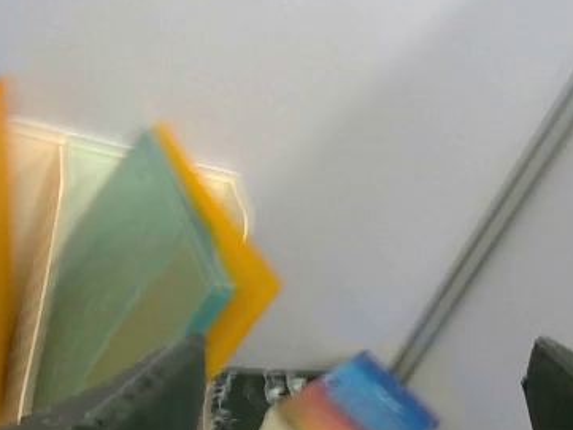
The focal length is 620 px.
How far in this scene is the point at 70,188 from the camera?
0.598 m

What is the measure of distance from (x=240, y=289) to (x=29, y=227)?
0.840ft

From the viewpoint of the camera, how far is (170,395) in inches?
4.86

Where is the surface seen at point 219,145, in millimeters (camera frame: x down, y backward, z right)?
(-68, -634, -64)

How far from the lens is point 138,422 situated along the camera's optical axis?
10.8 cm

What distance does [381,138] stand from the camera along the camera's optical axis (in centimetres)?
68.1

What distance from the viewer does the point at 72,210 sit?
604 millimetres

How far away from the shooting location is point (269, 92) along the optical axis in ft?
2.024

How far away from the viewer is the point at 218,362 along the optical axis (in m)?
0.451

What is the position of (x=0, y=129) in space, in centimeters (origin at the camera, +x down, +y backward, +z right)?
(-6.7, -53.4, -22.5)

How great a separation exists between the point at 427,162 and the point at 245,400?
366 millimetres

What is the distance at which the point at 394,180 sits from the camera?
0.716 metres

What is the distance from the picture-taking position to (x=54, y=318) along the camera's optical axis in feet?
1.919

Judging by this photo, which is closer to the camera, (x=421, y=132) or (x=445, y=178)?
(x=421, y=132)

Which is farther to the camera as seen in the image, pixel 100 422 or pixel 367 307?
pixel 367 307

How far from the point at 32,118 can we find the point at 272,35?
0.720 ft

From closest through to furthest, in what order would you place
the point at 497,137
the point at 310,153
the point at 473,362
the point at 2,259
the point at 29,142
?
the point at 2,259 → the point at 29,142 → the point at 310,153 → the point at 497,137 → the point at 473,362

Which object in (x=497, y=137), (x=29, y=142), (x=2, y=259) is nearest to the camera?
(x=2, y=259)

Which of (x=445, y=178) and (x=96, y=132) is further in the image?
(x=445, y=178)

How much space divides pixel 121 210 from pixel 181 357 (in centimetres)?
44.7

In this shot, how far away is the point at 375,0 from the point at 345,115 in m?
0.116

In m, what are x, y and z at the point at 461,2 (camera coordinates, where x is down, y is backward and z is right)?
(-0.211, -0.616, 0.174)

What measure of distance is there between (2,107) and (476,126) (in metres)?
0.475
